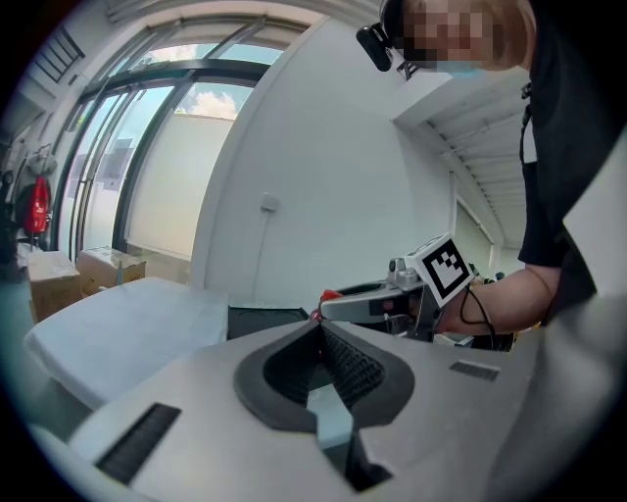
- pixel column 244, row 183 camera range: 30.2 in
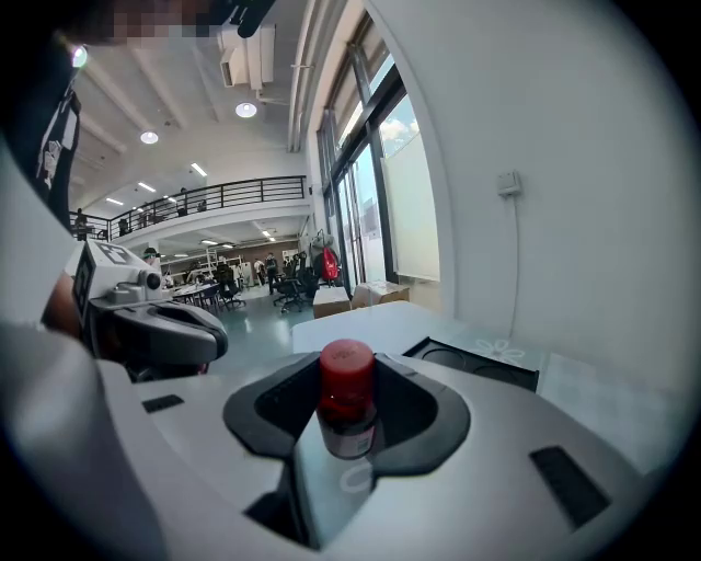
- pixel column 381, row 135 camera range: 61.1 in
